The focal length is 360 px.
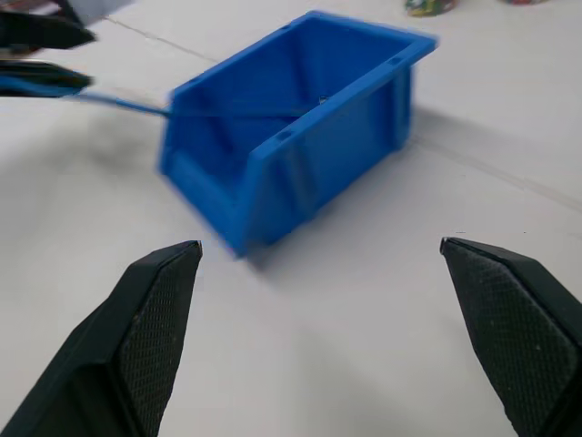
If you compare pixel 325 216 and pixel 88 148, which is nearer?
pixel 325 216

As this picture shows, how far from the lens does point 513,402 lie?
0.233 ft

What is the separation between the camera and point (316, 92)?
12.15 inches

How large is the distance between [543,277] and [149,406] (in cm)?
8.0

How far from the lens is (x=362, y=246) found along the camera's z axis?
0.220 metres

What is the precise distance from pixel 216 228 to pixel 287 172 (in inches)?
2.21

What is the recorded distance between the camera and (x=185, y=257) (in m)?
0.090

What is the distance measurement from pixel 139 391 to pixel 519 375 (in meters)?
0.071

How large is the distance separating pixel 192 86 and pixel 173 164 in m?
0.057

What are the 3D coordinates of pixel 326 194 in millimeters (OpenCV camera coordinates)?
(27, -16, 243)

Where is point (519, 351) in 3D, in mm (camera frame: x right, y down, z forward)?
(45, 26, 69)

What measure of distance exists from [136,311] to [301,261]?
0.539 feet

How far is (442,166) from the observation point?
0.245 meters

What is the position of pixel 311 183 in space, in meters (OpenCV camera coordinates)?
(0.016, -0.021, 0.224)

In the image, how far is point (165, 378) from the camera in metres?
0.074

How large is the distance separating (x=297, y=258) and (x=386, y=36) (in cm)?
15.3

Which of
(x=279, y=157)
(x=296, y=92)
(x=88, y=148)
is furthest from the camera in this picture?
(x=88, y=148)

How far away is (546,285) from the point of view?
0.223 feet

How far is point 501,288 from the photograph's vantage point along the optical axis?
7.4 centimetres

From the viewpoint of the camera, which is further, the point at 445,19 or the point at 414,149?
the point at 445,19

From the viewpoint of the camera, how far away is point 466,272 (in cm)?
9.0

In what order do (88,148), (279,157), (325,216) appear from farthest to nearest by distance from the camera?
(88,148), (325,216), (279,157)

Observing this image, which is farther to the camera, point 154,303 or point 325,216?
point 325,216
